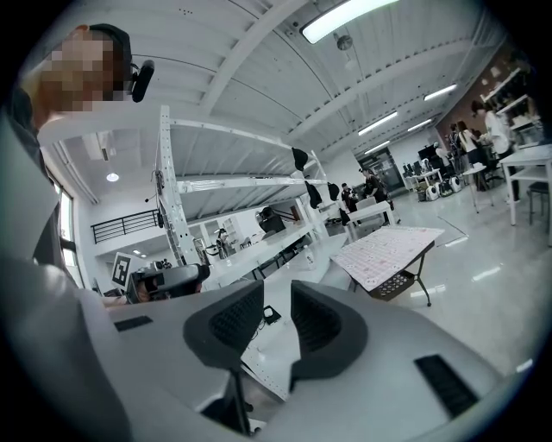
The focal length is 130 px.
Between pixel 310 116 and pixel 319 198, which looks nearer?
pixel 319 198

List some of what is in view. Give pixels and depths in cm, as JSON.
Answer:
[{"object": "tablecloth", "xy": [384, 250], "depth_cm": 78.2}]

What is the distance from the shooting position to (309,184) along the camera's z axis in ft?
4.176

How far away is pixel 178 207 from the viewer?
17.40 inches

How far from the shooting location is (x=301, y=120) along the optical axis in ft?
7.726

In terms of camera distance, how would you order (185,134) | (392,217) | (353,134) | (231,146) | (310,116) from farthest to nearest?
(353,134) → (310,116) → (392,217) → (231,146) → (185,134)

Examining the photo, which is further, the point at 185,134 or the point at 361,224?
the point at 361,224

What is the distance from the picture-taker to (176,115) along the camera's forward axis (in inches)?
40.92

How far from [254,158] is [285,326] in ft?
4.691

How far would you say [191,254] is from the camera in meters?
0.428

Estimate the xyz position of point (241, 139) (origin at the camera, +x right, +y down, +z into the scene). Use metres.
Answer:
(-0.274, -0.616, 0.909)

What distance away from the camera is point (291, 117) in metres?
2.190

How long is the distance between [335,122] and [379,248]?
3.294m

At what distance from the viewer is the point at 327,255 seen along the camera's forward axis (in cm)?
130.5

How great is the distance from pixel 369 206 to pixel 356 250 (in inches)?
64.92

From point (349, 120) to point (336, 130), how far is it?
0.479 m

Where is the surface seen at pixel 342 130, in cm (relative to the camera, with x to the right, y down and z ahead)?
(194.2, -258.6, 318.8)

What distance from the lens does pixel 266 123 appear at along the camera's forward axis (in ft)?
7.004
